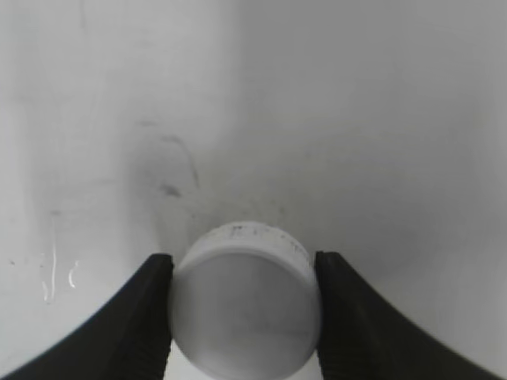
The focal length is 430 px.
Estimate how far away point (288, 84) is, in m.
0.12
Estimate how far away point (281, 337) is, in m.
0.11
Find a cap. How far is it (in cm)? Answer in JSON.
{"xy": [246, 303], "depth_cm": 10.6}
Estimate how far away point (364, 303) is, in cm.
9.0
